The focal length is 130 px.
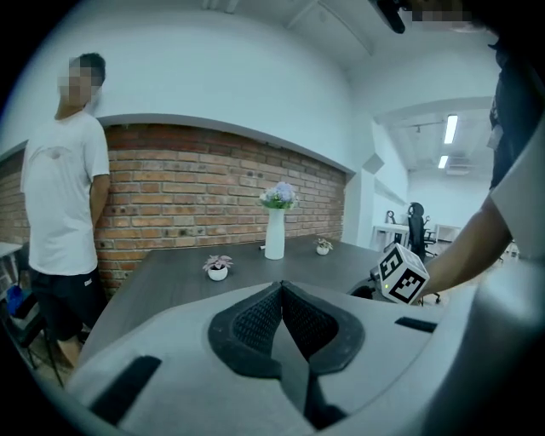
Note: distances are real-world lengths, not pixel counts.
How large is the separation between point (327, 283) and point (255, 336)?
1.302ft

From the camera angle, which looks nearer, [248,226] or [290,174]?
[248,226]

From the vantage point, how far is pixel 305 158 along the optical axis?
3.259ft

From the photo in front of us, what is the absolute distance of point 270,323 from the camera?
3.30 inches

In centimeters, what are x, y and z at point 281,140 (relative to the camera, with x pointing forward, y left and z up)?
(73.1, -3.5, 49.1)

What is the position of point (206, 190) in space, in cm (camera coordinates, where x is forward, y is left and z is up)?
(65.5, 38.4, 15.7)

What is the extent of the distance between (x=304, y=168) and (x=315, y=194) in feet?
0.820

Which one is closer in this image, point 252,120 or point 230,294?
point 230,294

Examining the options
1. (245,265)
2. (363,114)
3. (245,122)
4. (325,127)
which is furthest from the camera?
(363,114)

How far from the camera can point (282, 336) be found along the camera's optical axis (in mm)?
198

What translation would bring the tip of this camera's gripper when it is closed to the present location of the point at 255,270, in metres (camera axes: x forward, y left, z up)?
(0.359, 0.084, -0.146)

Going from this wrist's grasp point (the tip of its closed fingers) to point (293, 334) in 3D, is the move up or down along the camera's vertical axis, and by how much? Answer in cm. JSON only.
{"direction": "down", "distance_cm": 4.0}

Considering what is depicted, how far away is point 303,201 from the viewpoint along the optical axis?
1.027 meters

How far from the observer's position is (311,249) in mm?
724

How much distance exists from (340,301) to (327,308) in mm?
14

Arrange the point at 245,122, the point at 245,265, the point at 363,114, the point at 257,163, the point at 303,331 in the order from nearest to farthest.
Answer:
the point at 303,331, the point at 245,265, the point at 245,122, the point at 257,163, the point at 363,114

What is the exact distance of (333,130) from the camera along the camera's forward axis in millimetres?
962

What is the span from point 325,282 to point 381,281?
0.779 feet

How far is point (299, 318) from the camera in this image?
3.11 inches

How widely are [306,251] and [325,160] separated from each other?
78.2 centimetres

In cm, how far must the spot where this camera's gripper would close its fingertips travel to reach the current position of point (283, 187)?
40.3

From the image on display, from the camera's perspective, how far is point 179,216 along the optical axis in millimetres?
591

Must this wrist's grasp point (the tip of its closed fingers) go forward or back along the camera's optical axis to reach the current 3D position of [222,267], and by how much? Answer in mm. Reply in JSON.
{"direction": "forward", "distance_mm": 269}

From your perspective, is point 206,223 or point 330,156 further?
point 330,156

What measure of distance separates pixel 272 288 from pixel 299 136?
0.928 m

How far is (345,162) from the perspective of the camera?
108.2 cm

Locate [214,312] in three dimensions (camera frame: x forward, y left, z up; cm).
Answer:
(6.2, 3.7, -5.6)
